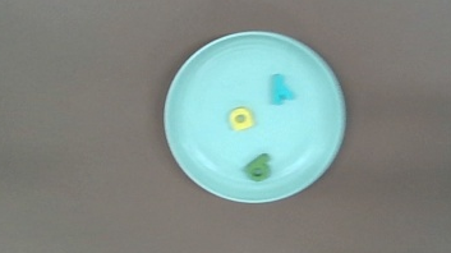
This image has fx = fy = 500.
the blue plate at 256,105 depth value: 56.5 centimeters
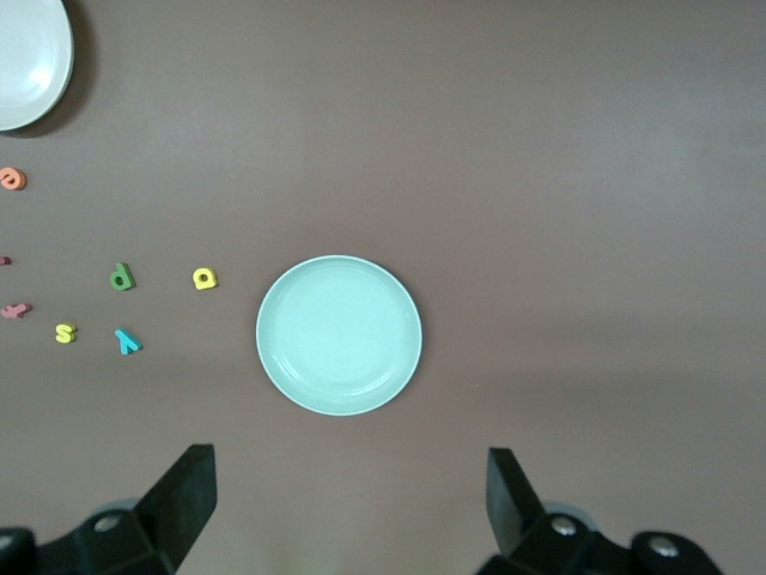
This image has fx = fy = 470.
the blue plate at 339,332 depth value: 57.2 centimeters
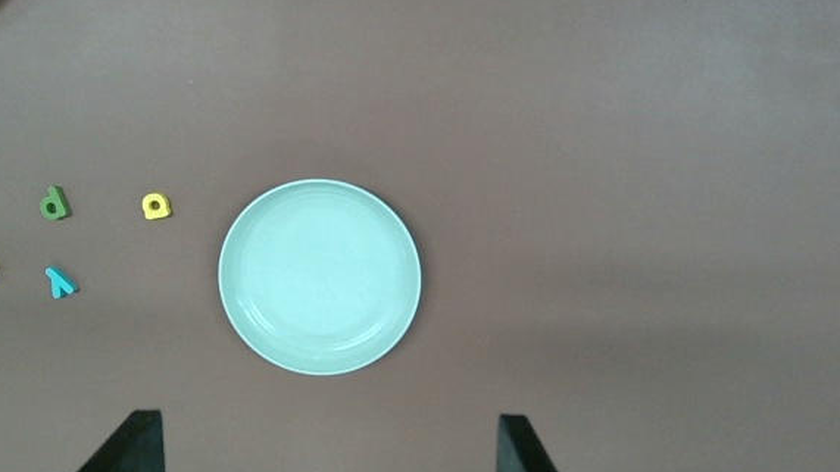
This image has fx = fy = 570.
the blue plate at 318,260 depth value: 57.3 centimeters
